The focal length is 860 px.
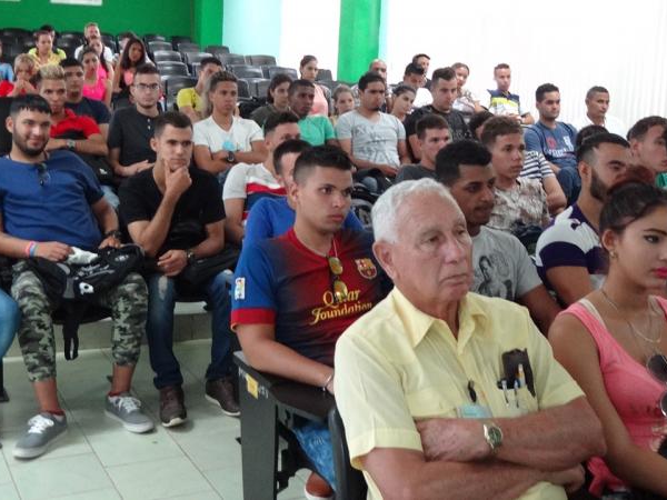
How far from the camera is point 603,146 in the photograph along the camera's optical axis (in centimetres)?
300

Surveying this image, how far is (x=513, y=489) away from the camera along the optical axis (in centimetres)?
153

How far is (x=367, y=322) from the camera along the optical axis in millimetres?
1628

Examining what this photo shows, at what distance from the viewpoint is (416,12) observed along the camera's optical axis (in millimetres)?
11073

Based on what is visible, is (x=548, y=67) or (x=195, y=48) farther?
(x=195, y=48)

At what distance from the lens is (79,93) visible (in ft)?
17.3

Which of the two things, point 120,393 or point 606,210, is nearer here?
point 606,210

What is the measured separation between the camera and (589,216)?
9.23 ft

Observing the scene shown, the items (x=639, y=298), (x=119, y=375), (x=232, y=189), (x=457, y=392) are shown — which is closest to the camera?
(x=457, y=392)

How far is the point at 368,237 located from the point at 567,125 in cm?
413

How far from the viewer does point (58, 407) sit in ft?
10.3

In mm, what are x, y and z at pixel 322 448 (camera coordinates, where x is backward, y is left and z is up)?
(-1996, 25, -459)

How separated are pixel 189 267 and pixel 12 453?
0.99 meters

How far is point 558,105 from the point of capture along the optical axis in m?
6.08

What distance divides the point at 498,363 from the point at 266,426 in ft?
2.24

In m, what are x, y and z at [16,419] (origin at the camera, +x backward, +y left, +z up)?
(-3.23, 1.20, -0.64)

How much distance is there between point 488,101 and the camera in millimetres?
8857

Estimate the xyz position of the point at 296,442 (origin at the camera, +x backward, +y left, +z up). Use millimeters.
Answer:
(-2135, 92, -478)

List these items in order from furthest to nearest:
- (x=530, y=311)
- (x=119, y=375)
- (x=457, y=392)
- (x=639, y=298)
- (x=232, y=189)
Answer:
(x=232, y=189) → (x=119, y=375) → (x=530, y=311) → (x=639, y=298) → (x=457, y=392)

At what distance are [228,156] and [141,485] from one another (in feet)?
7.97

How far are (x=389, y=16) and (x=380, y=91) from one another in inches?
231

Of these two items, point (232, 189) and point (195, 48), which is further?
point (195, 48)

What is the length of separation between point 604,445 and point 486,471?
0.28m
